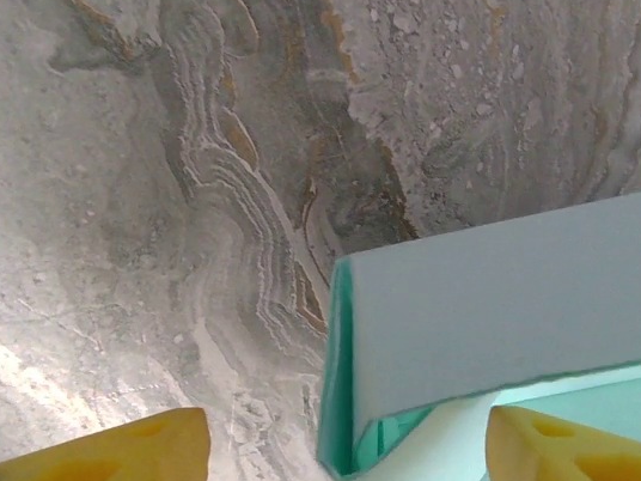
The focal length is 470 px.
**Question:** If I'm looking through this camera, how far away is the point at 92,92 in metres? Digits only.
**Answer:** 0.108

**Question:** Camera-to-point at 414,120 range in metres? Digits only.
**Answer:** 0.140

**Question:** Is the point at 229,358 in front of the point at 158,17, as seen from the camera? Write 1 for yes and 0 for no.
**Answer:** 0

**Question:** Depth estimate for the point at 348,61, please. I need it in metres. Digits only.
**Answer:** 0.128

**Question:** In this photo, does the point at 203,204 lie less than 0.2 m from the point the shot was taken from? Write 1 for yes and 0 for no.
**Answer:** 1

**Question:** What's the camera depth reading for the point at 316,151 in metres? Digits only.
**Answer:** 0.132

